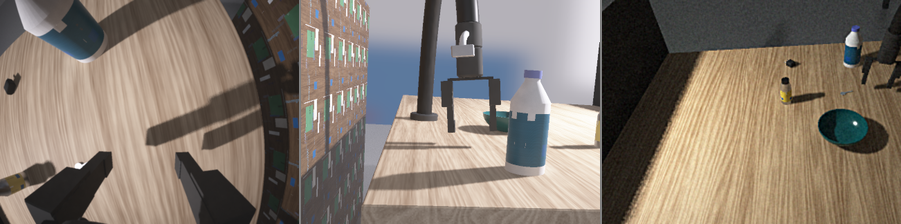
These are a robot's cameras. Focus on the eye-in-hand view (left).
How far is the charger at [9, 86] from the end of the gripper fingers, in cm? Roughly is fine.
Around 36 cm

